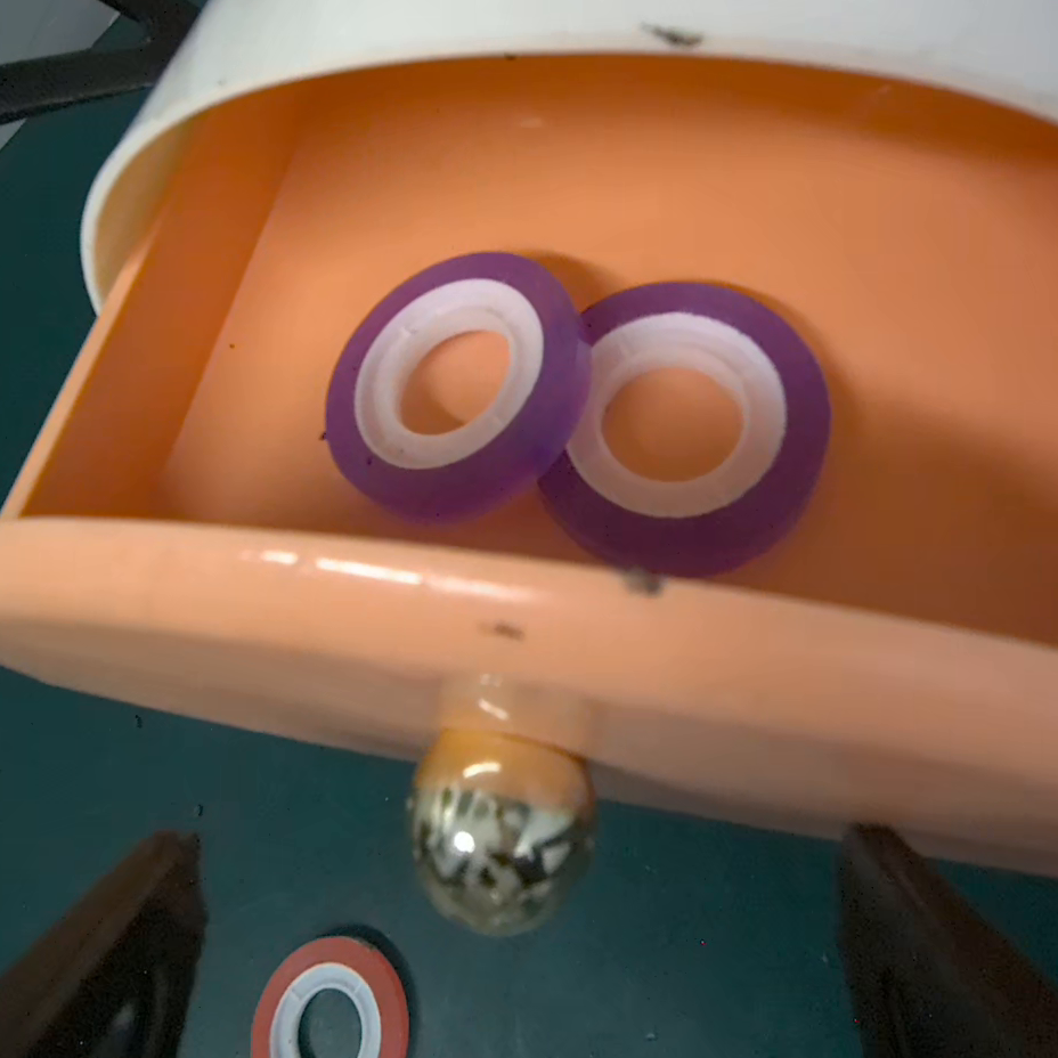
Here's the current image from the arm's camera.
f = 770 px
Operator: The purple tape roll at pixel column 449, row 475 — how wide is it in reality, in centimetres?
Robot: 4.8
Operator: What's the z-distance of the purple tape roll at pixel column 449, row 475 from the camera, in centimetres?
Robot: 12.8
